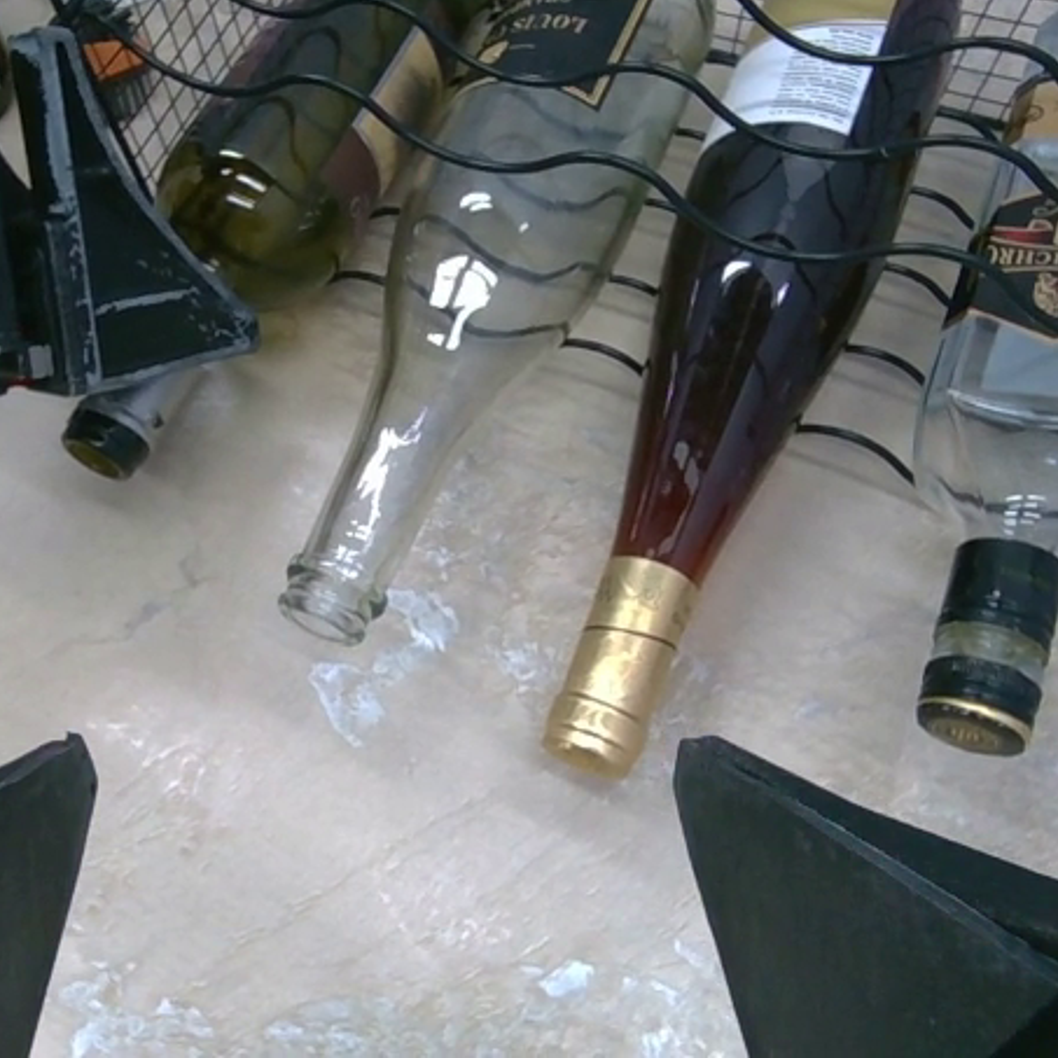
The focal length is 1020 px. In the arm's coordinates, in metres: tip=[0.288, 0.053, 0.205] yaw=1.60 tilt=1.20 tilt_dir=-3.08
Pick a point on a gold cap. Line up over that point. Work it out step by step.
Gold cap: at (645, 596)
Going straight down, the gripper lands at: (444, 901)
Offset right in the picture ≈ 0.065 m
Offset up in the picture ≈ 0.080 m
Picture right, in the arm's axes = (cos(yaw), sin(yaw)) = (cos(1.60), sin(1.60)) = (-0.029, 1.000)
Picture up, in the arm's axes = (-sin(yaw), cos(yaw)) = (-1.000, -0.029)
Move = offset right × picture right + offset up × picture up = 0.065 × (-0.029, 1.000) + 0.080 × (-1.000, -0.029) = (-0.082, 0.063) m
Goal = tip + move = (0.288, 0.053) + (-0.082, 0.063) = (0.206, 0.116) m
Length of the move = √((-0.082)² + 0.063²) = 0.103 m
Lined up before the move (within 0.02 m)? 0.103 ≥ 0.02, so no
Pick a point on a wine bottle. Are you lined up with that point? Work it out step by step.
Wine bottle: at (755, 311)
Going straight down, the gripper lands at: (444, 901)
Offset right in the picture ≈ 0.109 m
Offset up in the picture ≈ 0.169 m
Picture right, in the arm's axes = (cos(yaw), sin(yaw)) = (cos(1.60), sin(1.60)) = (-0.029, 1.000)
Picture up, in the arm's axes = (-sin(yaw), cos(yaw)) = (-1.000, -0.029)
Move = offset right × picture right + offset up × picture up = 0.109 × (-0.029, 1.000) + 0.169 × (-1.000, -0.029) = (-0.172, 0.104) m
Goal = tip + move = (0.288, 0.053) + (-0.172, 0.104) = (0.116, 0.157) m
Length of the move = √((-0.172)² + 0.104²) = 0.201 m
Lined up (within 0.02 m)? 0.201 ≥ 0.02, so no
